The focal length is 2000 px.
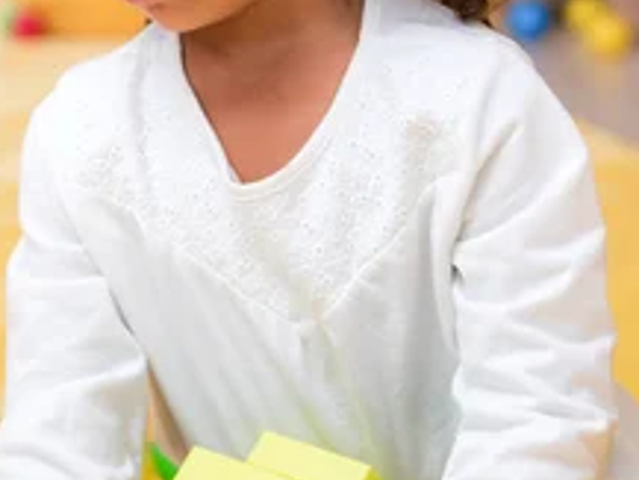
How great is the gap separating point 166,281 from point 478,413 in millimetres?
179

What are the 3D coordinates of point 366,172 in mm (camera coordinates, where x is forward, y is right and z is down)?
(964, 22, -32)

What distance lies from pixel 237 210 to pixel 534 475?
20 cm

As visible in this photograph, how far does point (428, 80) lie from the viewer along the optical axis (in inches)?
37.9

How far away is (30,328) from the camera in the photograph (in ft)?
3.32

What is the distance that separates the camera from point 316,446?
1.02 metres

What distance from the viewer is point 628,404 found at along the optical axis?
1.05 m

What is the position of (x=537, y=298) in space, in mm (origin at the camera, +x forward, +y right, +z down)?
(924, 99, 27)

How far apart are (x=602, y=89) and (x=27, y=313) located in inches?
69.0

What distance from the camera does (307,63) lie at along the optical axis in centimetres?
100

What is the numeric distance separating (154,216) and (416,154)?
14cm

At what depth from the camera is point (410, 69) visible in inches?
38.1

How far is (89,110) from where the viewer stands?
3.36ft

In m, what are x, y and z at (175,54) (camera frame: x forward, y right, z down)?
(1.02, -0.07, -0.09)

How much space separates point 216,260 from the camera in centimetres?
99

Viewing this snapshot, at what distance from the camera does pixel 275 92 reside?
1000 mm

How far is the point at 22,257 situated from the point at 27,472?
122mm

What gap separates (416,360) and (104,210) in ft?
0.57
